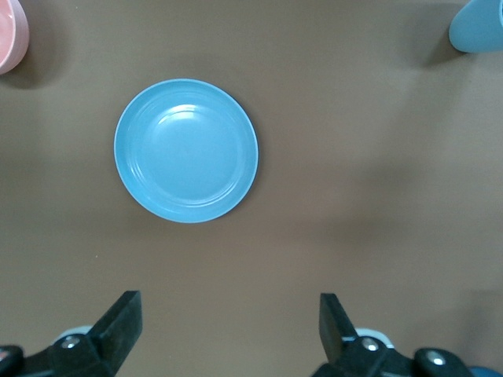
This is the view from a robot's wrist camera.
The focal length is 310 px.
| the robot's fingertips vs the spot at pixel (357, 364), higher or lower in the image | higher |
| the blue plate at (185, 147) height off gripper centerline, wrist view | up 3 inches |
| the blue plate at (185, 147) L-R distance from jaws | left 3 inches |
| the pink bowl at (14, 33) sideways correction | left 11 inches |
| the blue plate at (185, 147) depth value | 17 inches |
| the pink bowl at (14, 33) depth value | 14 inches |
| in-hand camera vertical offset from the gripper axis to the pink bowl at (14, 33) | up 9 inches |
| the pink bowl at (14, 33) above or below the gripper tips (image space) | above |
